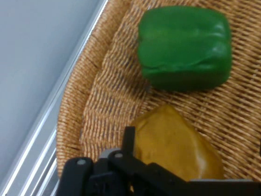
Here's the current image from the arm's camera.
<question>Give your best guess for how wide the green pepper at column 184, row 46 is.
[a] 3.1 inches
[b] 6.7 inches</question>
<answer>a</answer>
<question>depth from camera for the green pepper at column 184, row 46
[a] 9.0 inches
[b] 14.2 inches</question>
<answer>a</answer>
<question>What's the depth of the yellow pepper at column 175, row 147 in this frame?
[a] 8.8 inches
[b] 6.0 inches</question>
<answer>a</answer>
